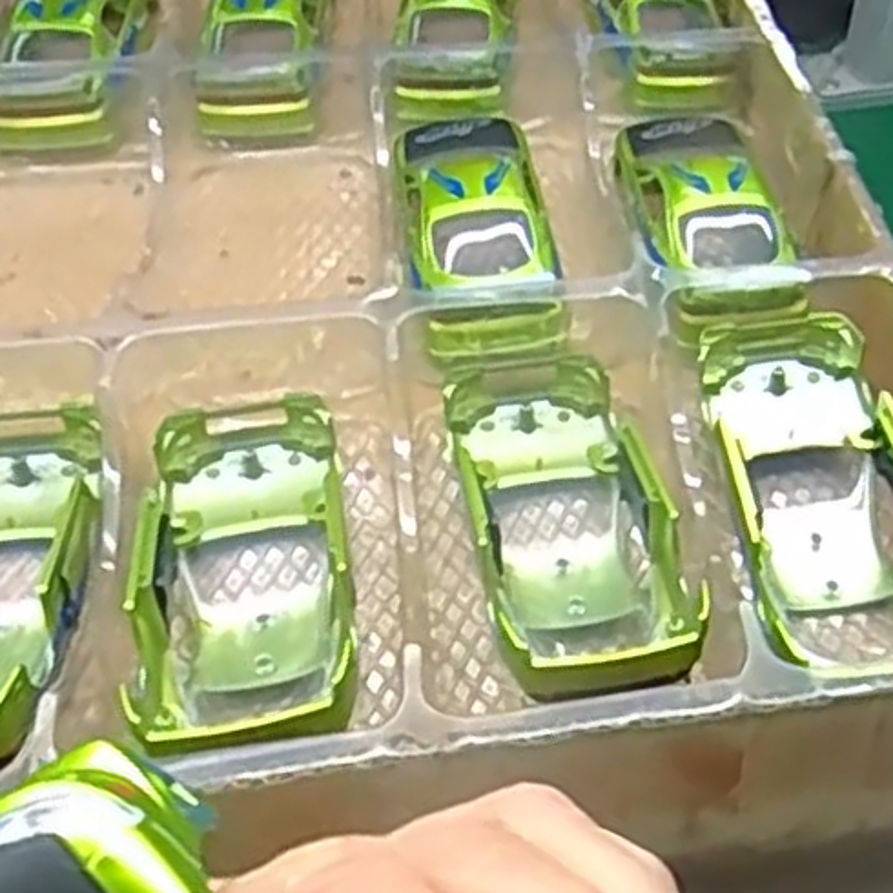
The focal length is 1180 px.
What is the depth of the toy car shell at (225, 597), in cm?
32.8
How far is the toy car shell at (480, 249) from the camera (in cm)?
42.4
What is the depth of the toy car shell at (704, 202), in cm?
43.1
